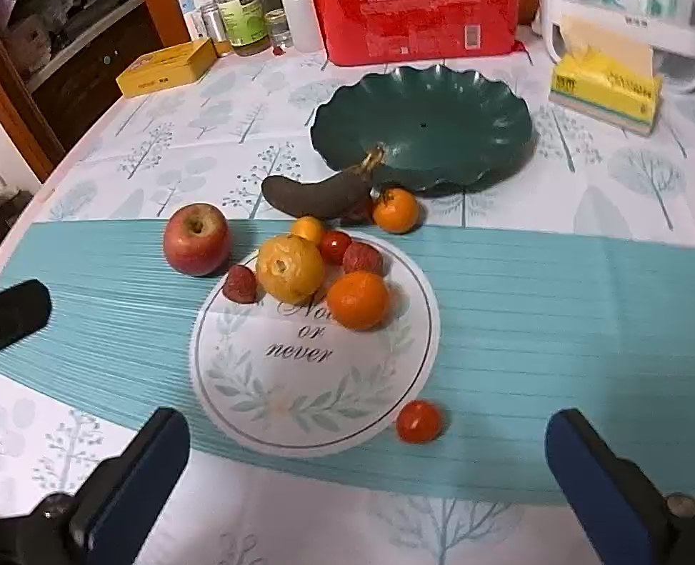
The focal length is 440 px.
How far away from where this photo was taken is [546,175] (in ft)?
1.32

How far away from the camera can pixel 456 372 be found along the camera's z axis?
0.30 metres

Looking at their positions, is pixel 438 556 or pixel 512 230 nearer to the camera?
pixel 438 556

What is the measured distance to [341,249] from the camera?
36.5 cm

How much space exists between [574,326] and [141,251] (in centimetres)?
43.3

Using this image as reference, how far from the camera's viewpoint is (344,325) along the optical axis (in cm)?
32.4

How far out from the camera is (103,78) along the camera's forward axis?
1.44 metres

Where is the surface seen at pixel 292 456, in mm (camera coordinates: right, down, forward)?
(-39, 121, 286)

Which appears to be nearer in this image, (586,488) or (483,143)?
(586,488)

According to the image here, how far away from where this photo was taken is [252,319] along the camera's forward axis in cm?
36.3

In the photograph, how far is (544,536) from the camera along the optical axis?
0.724 ft

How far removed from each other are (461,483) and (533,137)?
0.38m

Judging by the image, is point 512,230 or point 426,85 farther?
point 426,85

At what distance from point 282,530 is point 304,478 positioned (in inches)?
1.59

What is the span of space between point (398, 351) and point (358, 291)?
53 mm

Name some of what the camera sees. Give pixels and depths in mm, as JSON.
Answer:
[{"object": "red apple", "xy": [196, 239], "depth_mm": 366}, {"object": "yellow pear", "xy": [289, 268], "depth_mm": 331}, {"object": "cherry tomato", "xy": [418, 421], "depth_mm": 265}, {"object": "dark banana", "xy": [313, 196], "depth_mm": 376}, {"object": "round white mat", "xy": [288, 388], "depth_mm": 319}, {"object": "empty green plate", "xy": [423, 131], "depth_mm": 466}]

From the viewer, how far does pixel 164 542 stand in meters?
0.26

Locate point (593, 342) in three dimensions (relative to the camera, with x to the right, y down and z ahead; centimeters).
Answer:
(18.7, 4.6, 29.2)
